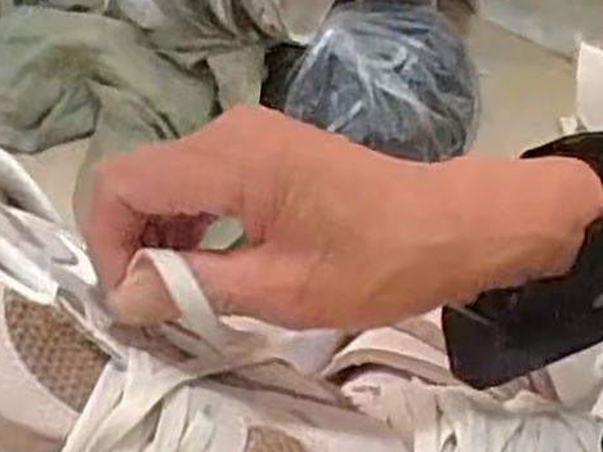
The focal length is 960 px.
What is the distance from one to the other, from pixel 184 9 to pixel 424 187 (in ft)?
2.978

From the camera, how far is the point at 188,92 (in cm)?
108.6

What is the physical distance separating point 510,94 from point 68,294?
976 mm

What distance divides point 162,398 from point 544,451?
13.6cm

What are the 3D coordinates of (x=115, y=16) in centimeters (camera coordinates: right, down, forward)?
(-23.3, -26.0, 121.9)

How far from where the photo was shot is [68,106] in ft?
3.833

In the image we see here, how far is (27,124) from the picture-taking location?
1162 millimetres

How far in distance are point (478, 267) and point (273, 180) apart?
6.9 cm

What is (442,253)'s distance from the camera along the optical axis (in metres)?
0.288

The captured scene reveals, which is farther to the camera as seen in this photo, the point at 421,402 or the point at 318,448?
the point at 421,402

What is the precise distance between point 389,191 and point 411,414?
97mm

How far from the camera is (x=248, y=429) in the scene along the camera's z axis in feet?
0.991

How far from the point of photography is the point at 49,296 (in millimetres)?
289

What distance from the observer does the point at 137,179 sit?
0.281 m

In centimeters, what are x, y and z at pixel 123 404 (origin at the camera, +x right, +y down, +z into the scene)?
(-5.4, 5.4, 28.4)

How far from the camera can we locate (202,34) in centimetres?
118.1

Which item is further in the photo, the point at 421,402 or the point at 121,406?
the point at 421,402

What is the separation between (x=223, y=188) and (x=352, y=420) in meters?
0.100

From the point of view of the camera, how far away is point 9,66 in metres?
1.153

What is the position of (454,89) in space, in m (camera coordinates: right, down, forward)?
(0.171, -0.152, 1.106)
